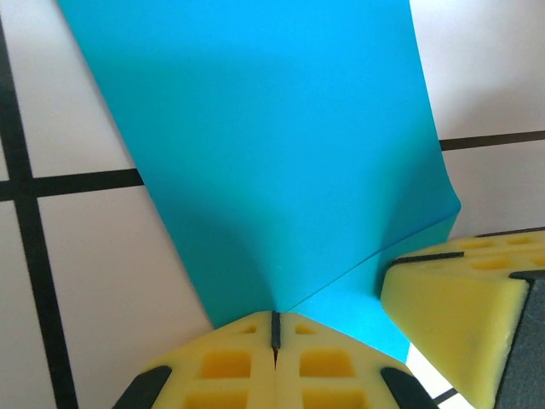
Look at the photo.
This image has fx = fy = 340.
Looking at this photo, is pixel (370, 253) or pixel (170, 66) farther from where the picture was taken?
Pixel (370, 253).

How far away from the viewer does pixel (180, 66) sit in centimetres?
~7.5 cm.

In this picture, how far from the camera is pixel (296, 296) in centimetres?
~9.3 cm.

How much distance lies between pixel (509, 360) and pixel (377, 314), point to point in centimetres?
~4.0 cm.

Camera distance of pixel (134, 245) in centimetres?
~7.5 cm.

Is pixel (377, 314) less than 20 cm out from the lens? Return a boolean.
True

